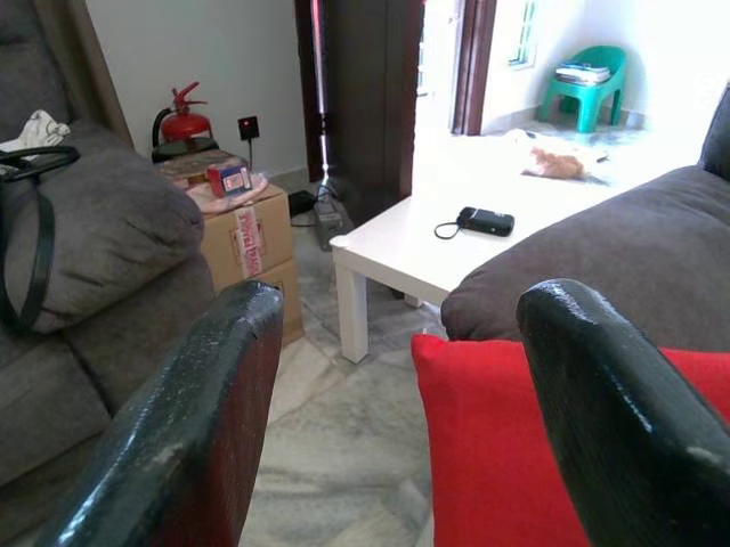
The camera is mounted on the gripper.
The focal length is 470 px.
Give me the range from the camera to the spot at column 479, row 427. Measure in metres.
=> roughly 0.327 m
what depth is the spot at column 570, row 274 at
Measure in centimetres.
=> roughly 47.3 cm
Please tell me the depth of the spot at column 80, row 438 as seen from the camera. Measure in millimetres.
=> roughly 704 mm
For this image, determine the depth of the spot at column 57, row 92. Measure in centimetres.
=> roughly 93.8 cm
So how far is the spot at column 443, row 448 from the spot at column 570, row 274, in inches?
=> roughly 9.4 in
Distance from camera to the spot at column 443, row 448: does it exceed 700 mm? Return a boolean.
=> false
